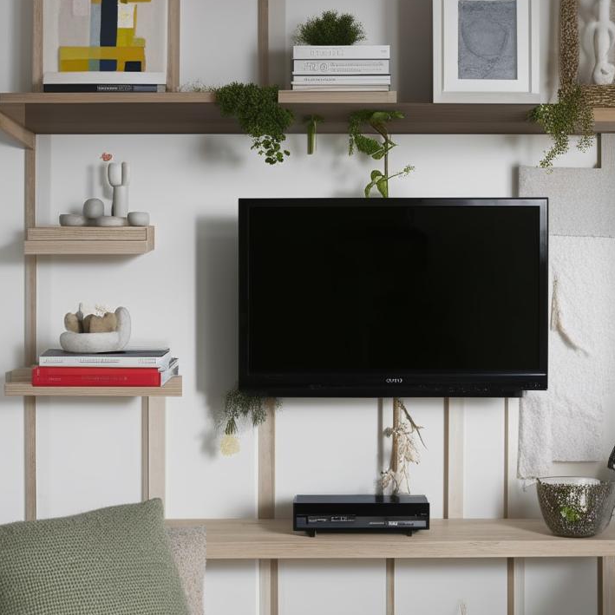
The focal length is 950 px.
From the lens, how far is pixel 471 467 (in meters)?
3.04

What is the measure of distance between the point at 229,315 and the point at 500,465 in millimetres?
995

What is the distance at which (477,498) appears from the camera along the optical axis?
3043 mm

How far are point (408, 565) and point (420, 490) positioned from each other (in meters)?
0.24

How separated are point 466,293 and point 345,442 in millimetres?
621

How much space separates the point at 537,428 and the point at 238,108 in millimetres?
1374

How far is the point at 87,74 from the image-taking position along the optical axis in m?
2.79

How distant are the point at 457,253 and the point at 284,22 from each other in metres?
0.93

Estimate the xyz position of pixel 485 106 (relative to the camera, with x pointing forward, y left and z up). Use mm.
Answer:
(2696, -513, 581)

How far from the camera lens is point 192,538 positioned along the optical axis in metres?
2.09

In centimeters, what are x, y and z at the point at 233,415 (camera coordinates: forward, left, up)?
(300, 23, -34)

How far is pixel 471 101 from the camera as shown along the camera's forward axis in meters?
2.73

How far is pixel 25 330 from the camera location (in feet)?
9.95

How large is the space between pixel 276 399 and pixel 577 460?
0.99 meters

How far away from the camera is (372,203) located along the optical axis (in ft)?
9.35

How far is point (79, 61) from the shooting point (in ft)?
9.41

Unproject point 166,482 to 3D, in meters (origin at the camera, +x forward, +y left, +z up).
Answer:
(3.04, 0.44, -0.55)

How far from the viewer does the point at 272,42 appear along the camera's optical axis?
2.99 m
